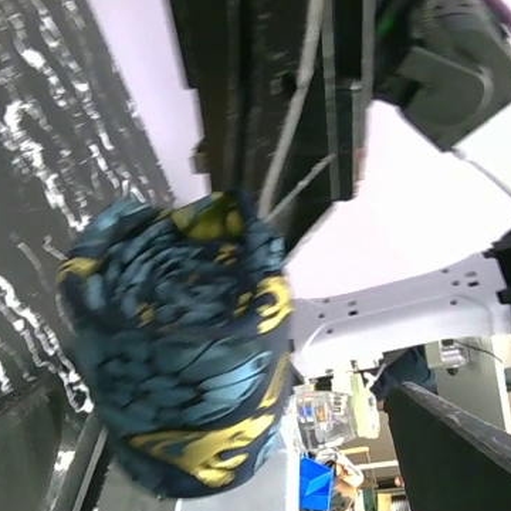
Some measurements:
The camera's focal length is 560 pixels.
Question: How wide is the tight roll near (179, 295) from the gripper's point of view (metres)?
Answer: 0.056 metres

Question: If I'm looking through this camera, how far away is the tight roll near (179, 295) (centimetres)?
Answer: 15.7 centimetres

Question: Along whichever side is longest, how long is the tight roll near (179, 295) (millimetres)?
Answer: 88 millimetres

